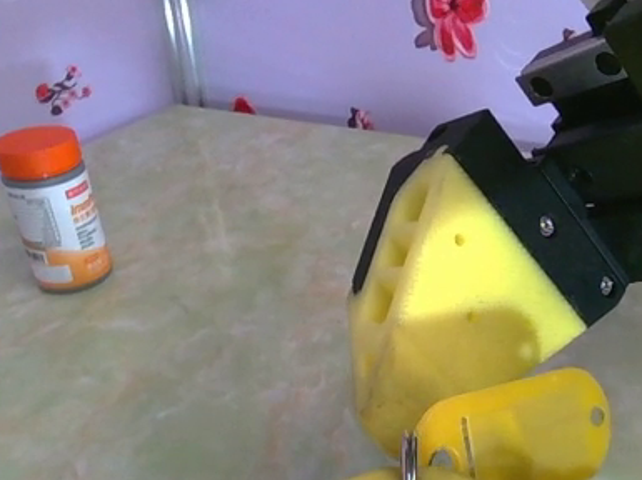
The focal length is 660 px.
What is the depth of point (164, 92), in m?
0.85
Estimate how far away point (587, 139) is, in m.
0.15
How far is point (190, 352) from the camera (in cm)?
40.9
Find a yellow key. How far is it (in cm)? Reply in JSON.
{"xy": [527, 430], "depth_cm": 11.0}
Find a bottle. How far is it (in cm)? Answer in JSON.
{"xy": [50, 210], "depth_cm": 43.3}
